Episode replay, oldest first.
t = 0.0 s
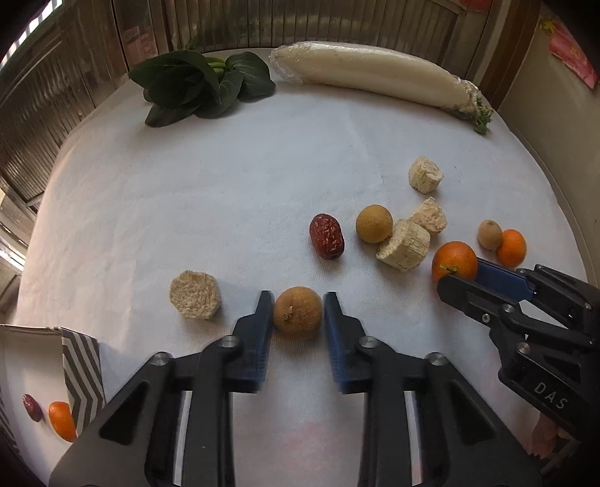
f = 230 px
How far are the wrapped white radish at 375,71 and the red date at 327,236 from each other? 0.234 meters.
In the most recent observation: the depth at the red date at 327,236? 0.132 meters.
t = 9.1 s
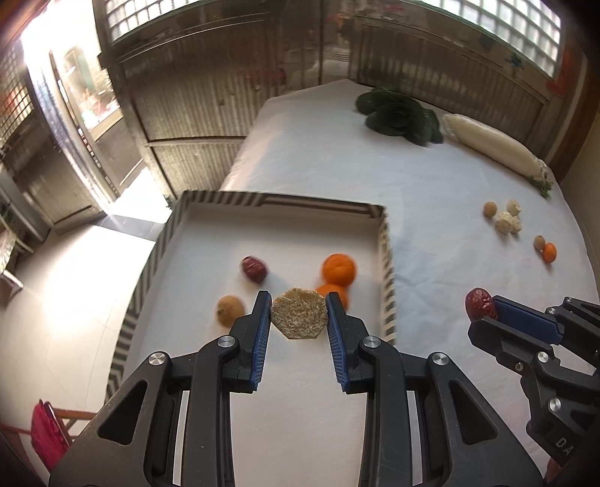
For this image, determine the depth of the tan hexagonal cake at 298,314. 0.107 meters.
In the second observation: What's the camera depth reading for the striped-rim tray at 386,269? 0.194 meters.
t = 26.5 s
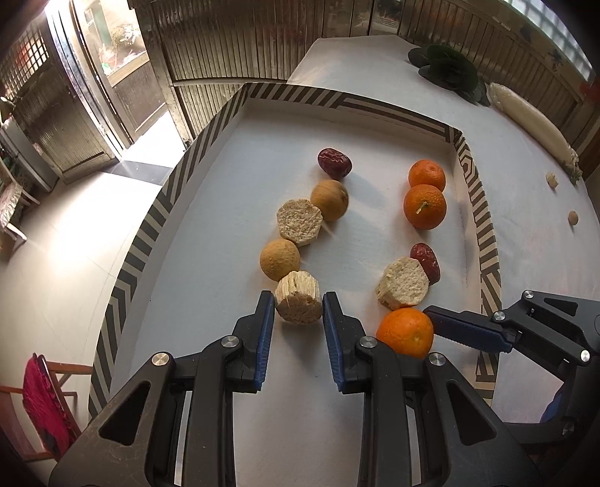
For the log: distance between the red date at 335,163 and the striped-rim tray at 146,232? 0.137 meters.
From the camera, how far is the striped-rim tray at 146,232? 0.120 meters.
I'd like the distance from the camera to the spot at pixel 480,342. 0.085 meters.
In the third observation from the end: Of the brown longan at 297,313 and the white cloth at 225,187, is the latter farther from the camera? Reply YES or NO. YES.
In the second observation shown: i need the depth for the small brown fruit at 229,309 0.175 meters.
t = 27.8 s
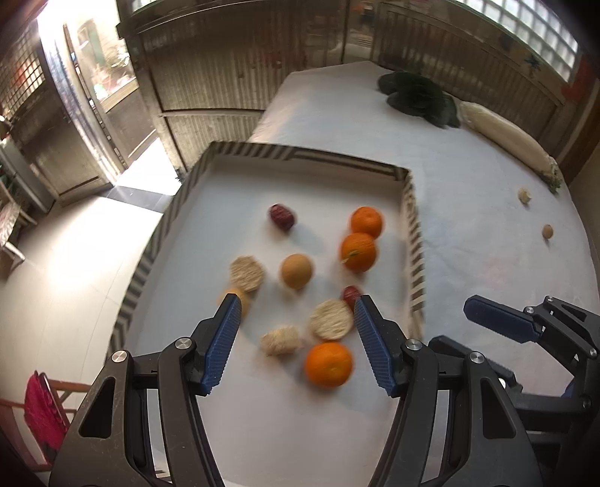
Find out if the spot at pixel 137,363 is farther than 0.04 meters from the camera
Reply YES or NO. YES.
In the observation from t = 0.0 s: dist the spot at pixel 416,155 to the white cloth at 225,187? 0.179 meters.
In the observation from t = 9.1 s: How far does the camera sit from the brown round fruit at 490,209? 0.248 meters.
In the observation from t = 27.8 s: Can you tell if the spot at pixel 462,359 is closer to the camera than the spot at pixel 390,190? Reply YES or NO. YES.
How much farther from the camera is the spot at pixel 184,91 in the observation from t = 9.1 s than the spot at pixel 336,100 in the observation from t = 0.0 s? 0.356 meters.
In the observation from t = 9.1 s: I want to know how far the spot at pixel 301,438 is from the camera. 0.136 meters.
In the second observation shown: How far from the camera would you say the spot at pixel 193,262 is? 0.226 meters.
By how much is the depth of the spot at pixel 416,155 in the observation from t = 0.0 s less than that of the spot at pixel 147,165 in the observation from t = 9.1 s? 0.719 meters.
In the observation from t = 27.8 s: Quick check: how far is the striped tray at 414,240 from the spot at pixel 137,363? 0.207 meters.
